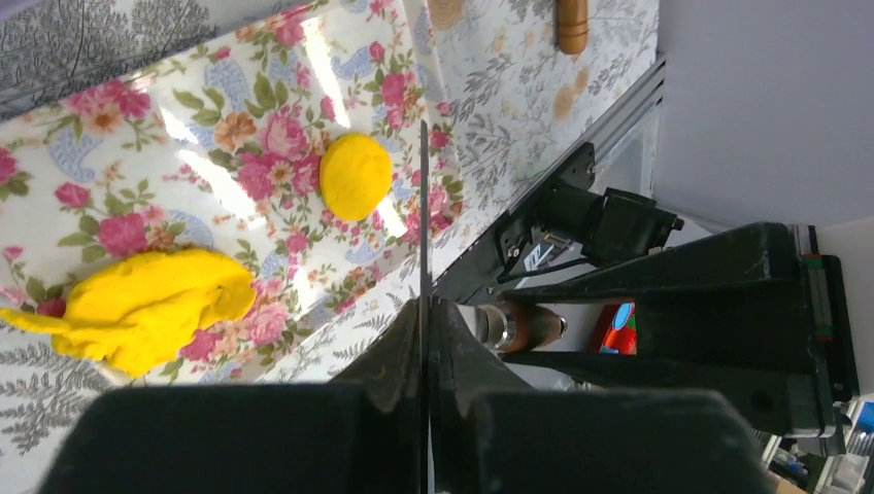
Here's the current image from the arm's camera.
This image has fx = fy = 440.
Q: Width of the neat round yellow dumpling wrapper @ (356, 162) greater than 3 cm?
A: yes
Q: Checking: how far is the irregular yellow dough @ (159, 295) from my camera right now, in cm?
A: roughly 25.7 cm
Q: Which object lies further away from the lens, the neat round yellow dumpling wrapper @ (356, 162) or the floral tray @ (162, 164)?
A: the neat round yellow dumpling wrapper
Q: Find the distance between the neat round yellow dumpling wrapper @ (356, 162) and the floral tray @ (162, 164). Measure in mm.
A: roughly 124 mm
